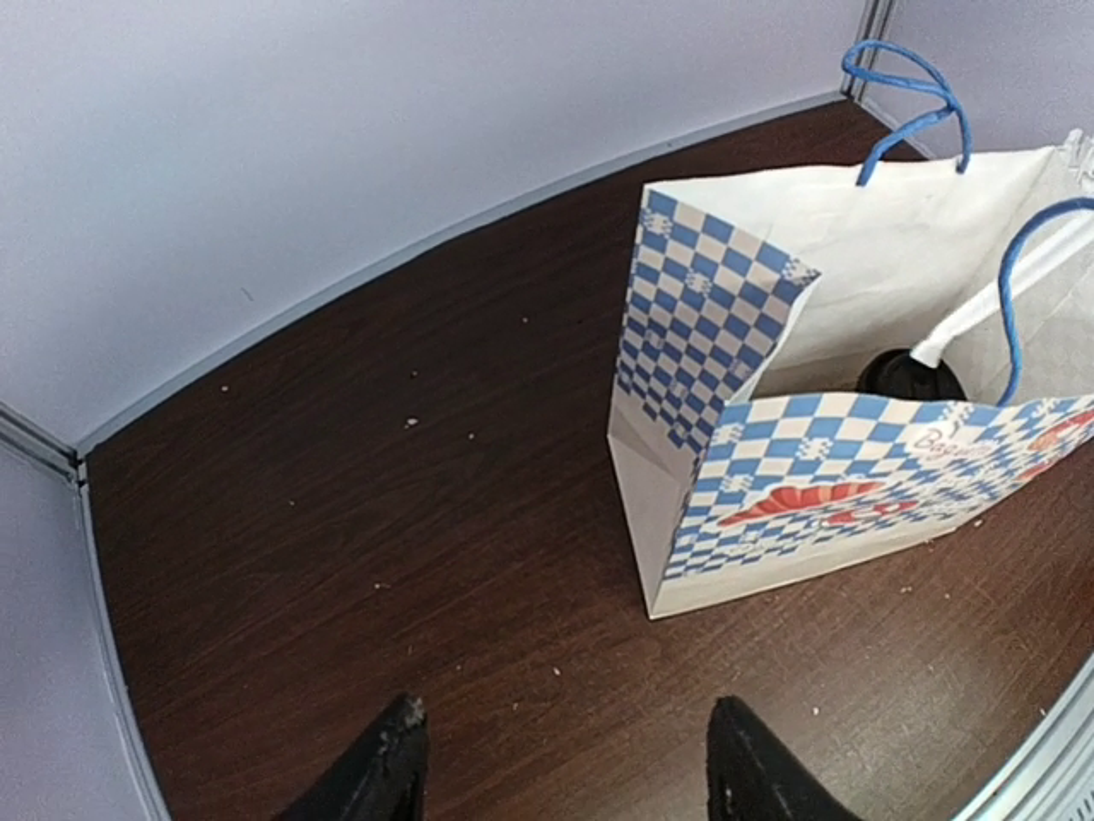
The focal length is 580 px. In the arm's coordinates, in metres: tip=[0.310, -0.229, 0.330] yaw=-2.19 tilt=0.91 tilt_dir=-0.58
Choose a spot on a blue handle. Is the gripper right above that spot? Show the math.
Blue handle: pixel (941, 89)
Where the gripper would land: (591, 713)
Error right in the image ≈ 0.149 m
Error up in the image ≈ 0.198 m
Image right, in the arm's axes = (cos(yaw), sin(yaw)) = (cos(-2.19), sin(-2.19)) = (-0.580, -0.814)
Image up, in the arm's axes = (-sin(yaw), cos(yaw)) = (0.814, -0.580)
Move = error right × image right + error up × image up = 0.149 × (-0.580, -0.814) + 0.198 × (0.814, -0.580) = (0.075, -0.236) m
Goal = tip + move = (0.310, -0.229) + (0.075, -0.236) = (0.385, -0.465) m
Distance to move = √(0.075² + (-0.236)²) = 0.248 m
Lined up (within 0.02 m)? 0.248 ≥ 0.02, so no
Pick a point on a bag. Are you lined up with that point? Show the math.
Bag: pixel (764, 478)
Where the gripper would land: (591, 713)
Error right in the image ≈ 0.068 m
Error up in the image ≈ 0.082 m
Image right, in the arm's axes = (cos(yaw), sin(yaw)) = (cos(-2.19), sin(-2.19)) = (-0.580, -0.814)
Image up, in the arm's axes = (-sin(yaw), cos(yaw)) = (0.814, -0.580)
Move = error right × image right + error up × image up = 0.068 × (-0.580, -0.814) + 0.082 × (0.814, -0.580) = (0.027, -0.103) m
Goal = tip + move = (0.310, -0.229) + (0.027, -0.103) = (0.337, -0.332) m
Distance to move = √(0.027² + (-0.103)²) = 0.106 m
Lined up (within 0.02 m)? 0.106 ≥ 0.02, so no
